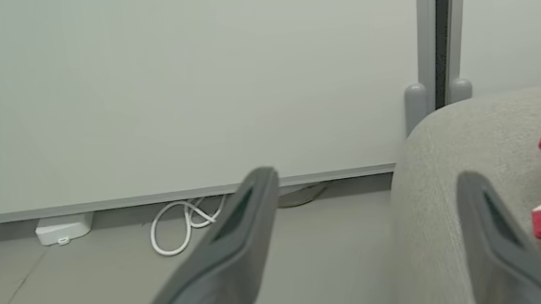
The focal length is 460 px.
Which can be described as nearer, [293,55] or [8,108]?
[293,55]

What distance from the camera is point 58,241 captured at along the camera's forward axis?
3.220ft

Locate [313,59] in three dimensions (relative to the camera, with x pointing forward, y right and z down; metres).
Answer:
(0.748, 0.069, -0.151)

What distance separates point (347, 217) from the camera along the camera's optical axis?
858mm

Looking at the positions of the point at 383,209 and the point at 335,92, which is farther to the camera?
the point at 383,209

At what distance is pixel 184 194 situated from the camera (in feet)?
2.991

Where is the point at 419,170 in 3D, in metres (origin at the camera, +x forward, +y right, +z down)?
(0.415, 0.140, 0.017)

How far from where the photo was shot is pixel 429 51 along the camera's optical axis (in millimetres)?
722

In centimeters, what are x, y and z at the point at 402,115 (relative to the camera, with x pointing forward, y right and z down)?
(78.9, 23.3, -6.6)

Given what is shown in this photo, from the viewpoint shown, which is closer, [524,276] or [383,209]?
[524,276]

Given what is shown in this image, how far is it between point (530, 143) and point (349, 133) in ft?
1.550

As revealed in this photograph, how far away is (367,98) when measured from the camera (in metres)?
0.776

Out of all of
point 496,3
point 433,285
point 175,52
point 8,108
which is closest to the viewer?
point 433,285

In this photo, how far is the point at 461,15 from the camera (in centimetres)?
68.3

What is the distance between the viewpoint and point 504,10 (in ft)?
2.200

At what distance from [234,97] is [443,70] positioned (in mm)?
361

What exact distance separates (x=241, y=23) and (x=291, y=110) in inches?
6.55

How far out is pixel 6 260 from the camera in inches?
37.95

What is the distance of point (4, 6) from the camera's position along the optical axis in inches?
29.36

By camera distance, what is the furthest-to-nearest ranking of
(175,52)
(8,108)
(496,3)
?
(8,108) > (175,52) > (496,3)

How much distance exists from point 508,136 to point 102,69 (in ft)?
2.100

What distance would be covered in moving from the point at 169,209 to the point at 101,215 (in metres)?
0.147

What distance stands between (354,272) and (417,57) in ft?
1.230
